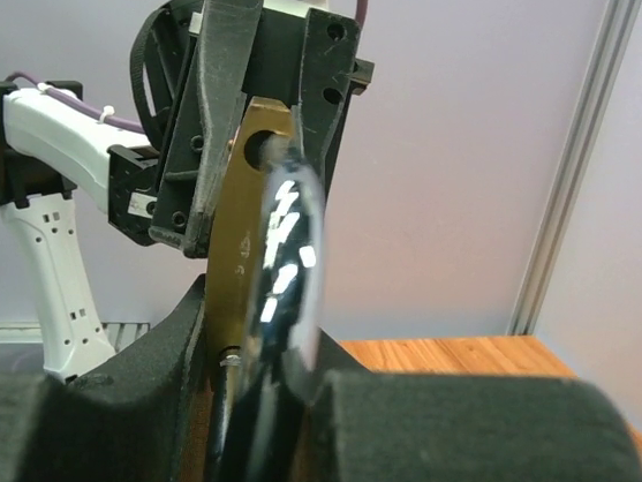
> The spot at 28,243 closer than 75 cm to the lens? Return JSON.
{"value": true}
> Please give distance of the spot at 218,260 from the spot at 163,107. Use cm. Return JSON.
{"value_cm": 22.2}
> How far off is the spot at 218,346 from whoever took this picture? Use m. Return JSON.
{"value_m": 0.107}
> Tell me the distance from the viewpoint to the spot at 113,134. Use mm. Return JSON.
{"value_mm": 361}
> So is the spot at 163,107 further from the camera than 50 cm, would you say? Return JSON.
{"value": false}
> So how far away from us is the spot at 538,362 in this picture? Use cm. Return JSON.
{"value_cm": 92.1}
